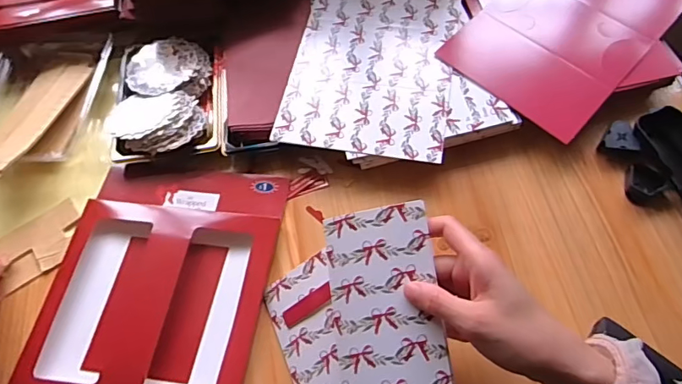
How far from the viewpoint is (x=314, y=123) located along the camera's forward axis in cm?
50.6

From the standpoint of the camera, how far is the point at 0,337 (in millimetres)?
470

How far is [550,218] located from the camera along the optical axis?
0.464 m

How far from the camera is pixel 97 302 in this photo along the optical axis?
47.2cm

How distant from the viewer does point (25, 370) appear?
441mm

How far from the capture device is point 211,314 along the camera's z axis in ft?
1.493

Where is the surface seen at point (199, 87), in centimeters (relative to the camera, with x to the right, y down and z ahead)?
(-15.9, -11.8, 56.3)

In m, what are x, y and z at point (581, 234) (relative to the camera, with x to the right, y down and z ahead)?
(0.233, 0.042, 0.454)

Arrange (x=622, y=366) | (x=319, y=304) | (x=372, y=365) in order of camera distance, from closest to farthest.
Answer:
1. (x=622, y=366)
2. (x=372, y=365)
3. (x=319, y=304)

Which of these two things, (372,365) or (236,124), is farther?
(236,124)

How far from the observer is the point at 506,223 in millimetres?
468

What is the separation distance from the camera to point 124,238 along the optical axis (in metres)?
0.498

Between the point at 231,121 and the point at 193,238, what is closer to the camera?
the point at 193,238

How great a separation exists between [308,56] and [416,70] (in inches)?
4.83

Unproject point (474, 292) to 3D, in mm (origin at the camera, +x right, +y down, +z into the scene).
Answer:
(96, 72, 344)

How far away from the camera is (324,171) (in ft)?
1.694

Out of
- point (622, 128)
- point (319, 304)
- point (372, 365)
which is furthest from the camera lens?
point (622, 128)

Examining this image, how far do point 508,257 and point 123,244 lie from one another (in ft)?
1.223

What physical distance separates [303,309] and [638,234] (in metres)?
0.326

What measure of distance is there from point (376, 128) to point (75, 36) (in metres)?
0.388

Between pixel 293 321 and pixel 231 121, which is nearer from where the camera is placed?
pixel 293 321

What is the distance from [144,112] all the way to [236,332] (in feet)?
0.834

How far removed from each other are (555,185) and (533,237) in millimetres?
64
